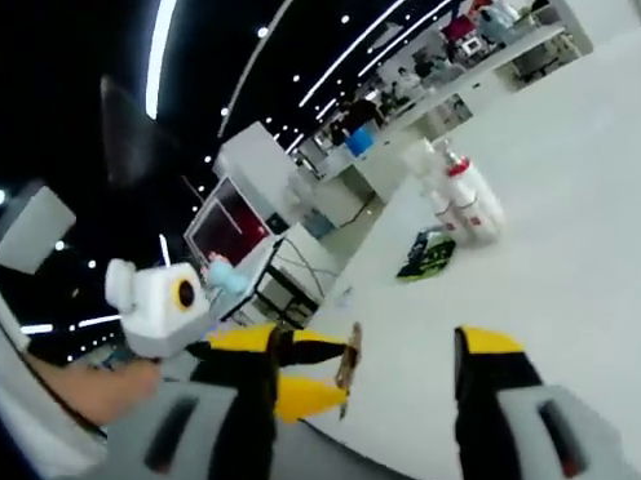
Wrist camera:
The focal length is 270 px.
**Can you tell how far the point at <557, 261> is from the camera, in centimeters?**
22.7 cm or so.

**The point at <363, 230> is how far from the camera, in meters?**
Close to 3.392 m.

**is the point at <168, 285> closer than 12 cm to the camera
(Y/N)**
N

